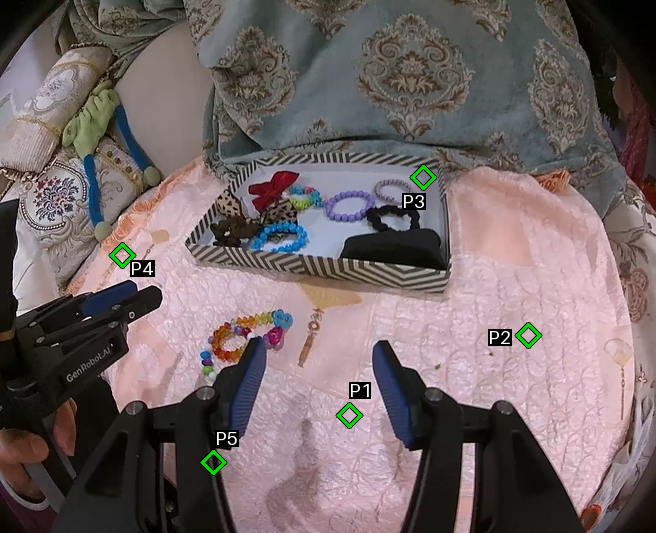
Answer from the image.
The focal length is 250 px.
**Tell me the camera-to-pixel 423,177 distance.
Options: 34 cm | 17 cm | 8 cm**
34 cm

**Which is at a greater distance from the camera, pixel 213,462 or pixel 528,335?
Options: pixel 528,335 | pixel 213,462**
pixel 528,335

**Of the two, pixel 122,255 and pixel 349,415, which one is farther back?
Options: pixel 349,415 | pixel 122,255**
pixel 122,255

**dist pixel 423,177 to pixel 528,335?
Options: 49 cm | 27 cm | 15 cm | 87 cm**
27 cm

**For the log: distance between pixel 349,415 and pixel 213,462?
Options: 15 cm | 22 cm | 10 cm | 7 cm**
15 cm

